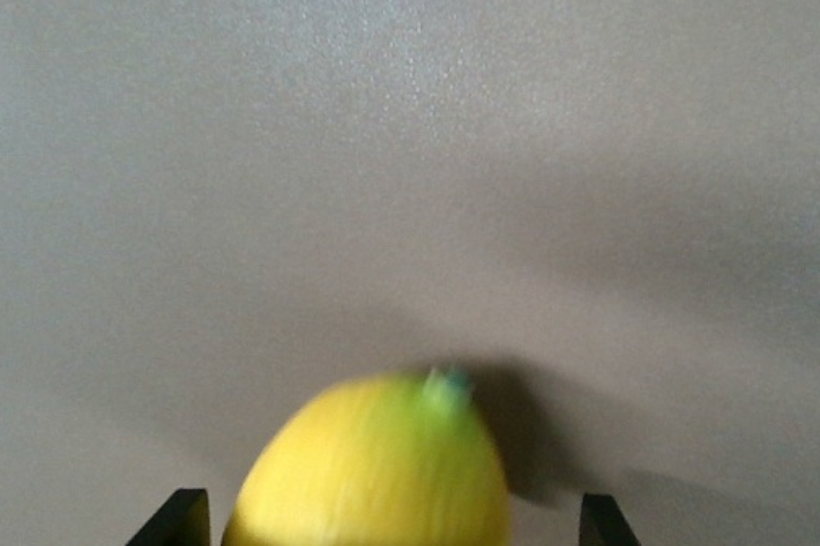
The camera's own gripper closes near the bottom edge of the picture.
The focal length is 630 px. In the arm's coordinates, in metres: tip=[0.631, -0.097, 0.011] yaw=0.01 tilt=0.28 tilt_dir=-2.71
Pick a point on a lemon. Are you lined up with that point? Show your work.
Lemon: pixel (367, 538)
Spot straight below the gripper: (395, 524)
Offset right in the image ≈ 0.010 m (measured parallel to the ground, though from here the point appears left of the landing spot)
Offset up in the image ≈ 0.025 m (measured parallel to the ground, though from here the point appears below the landing spot)
Image right, in the arm's axes = (cos(yaw), sin(yaw)) = (cos(0.01), sin(0.01)) = (1.000, 0.010)
Image up, in the arm's axes = (-sin(yaw), cos(yaw)) = (-0.010, 1.000)
Move = offset right × image right + offset up × image up = 0.010 × (1.000, 0.010) + 0.025 × (-0.010, 1.000) = (0.010, 0.025) m
Goal = tip + move = (0.631, -0.097) + (0.010, 0.025) = (0.641, -0.072) m
Length of the move = √(0.010² + 0.025²) = 0.027 m
Lined up (within 0.02 m)? 0.027 ≥ 0.02, so no
